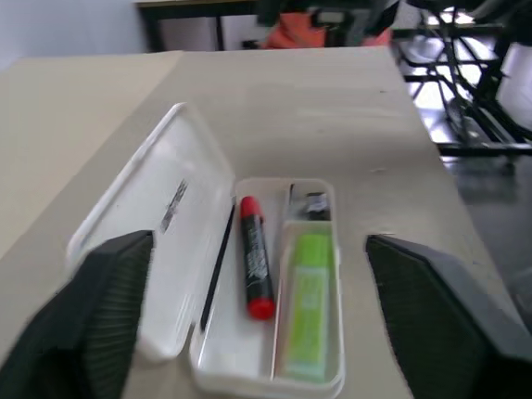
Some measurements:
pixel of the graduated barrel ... Not found
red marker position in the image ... <256, 258>
